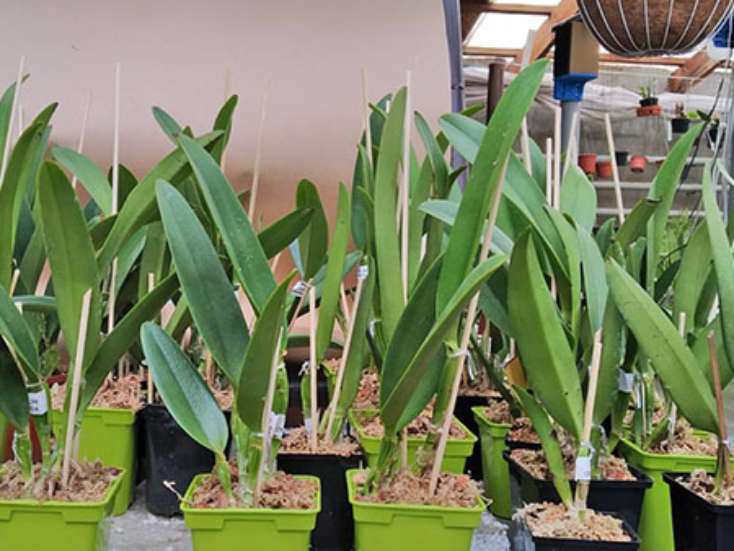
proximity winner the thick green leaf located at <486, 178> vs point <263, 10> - the thick green leaf located at <486, 178>
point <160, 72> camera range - 1.69 m
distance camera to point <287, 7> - 1.73 m
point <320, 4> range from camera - 1.73 m
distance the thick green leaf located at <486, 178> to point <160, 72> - 0.95 m
